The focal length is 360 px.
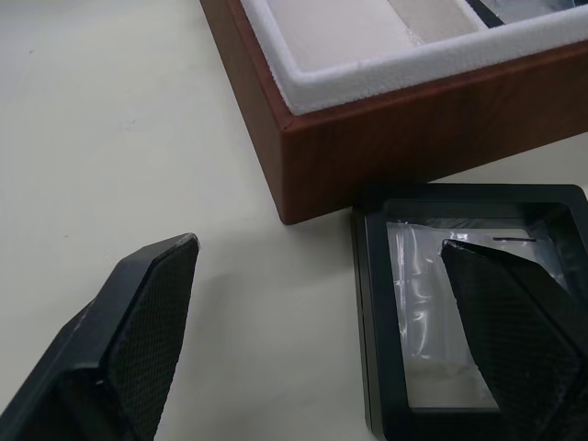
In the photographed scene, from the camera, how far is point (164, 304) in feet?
0.24

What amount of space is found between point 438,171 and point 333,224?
0.135 ft

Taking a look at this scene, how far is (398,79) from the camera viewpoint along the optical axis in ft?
0.27

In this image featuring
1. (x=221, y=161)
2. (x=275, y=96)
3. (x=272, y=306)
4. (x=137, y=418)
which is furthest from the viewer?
(x=221, y=161)

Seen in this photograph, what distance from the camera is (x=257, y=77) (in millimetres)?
88

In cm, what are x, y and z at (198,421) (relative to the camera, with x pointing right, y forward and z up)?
(-2.3, 9.0, -5.0)

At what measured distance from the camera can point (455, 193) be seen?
10.9 centimetres

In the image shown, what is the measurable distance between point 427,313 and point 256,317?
5.1 centimetres

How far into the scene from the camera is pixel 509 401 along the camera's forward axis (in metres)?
0.07

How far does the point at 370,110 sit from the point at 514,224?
0.221 feet

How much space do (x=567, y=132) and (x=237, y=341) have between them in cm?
13.9

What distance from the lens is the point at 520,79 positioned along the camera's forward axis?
0.09 meters

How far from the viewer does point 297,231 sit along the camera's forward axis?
0.386 ft

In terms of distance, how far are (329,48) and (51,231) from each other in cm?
12.7

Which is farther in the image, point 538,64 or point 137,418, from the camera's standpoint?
point 538,64

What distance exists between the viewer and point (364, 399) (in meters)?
0.10

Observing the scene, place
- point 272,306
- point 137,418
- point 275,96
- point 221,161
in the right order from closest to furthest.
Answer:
point 137,418 → point 275,96 → point 272,306 → point 221,161

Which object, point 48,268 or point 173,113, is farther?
point 173,113

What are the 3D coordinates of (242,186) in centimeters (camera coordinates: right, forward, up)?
(-1.7, 12.3, 1.2)

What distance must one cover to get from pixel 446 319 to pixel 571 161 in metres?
0.08

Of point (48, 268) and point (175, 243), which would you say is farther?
point (48, 268)

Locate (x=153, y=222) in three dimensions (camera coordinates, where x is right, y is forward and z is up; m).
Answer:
(-0.045, 0.117, 0.000)

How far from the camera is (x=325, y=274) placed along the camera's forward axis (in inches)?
4.37
